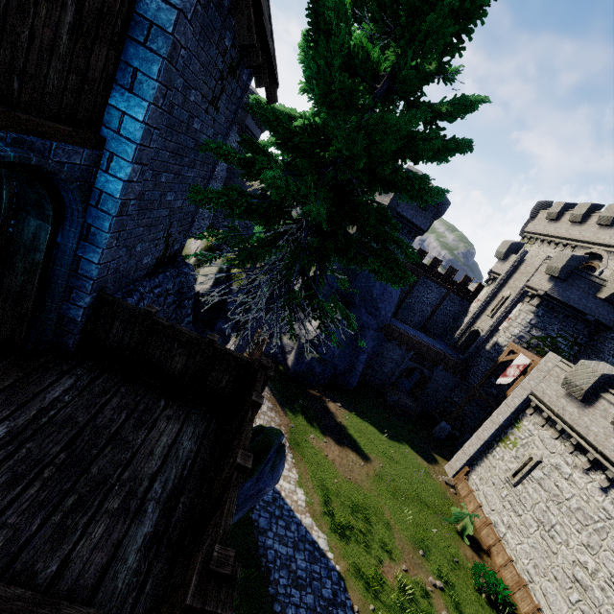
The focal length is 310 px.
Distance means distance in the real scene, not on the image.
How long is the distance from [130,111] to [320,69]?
3.52m

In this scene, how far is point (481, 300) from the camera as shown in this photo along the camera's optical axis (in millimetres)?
30797

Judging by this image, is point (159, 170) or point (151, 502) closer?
point (151, 502)

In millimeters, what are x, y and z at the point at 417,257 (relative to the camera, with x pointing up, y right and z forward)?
(998, 2239, 6203)

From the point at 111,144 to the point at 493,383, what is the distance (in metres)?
30.0

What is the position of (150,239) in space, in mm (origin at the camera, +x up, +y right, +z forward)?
(1458, -3381, 6617)

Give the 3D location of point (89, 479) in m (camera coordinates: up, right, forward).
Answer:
(-1.92, -2.42, 3.41)

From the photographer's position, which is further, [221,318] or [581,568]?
[581,568]

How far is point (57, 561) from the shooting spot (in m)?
2.73

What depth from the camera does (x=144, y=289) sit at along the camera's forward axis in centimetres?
728

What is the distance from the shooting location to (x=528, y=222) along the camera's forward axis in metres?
35.0

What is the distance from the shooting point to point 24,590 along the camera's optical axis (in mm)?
2445

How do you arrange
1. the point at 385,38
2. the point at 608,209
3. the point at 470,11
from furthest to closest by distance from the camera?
the point at 608,209 > the point at 385,38 > the point at 470,11

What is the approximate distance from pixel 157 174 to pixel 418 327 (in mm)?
32444

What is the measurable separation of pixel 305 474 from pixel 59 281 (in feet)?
49.2

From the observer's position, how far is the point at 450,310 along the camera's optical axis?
33219mm

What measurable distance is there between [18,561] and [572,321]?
100ft

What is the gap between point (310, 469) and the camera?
16.1 metres

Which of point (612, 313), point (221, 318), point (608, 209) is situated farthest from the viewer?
point (608, 209)

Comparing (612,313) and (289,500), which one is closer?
(289,500)

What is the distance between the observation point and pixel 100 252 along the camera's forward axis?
4.17 meters

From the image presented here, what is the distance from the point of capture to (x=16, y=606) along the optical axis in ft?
7.72

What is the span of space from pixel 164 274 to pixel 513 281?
30063 millimetres
